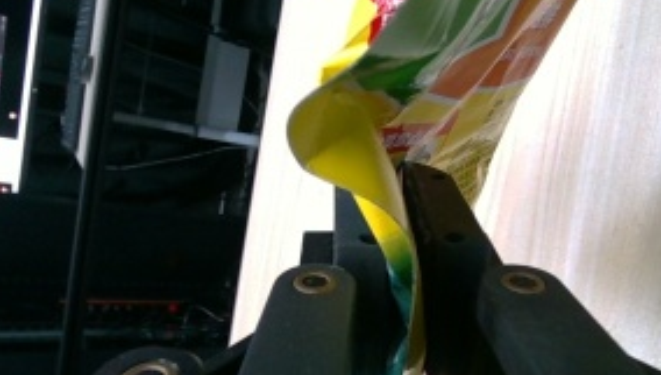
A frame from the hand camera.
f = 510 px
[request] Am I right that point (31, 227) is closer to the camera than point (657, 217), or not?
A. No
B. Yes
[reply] A
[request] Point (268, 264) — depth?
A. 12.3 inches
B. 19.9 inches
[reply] B
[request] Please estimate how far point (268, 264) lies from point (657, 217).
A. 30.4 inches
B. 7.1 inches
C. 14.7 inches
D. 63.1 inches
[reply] C
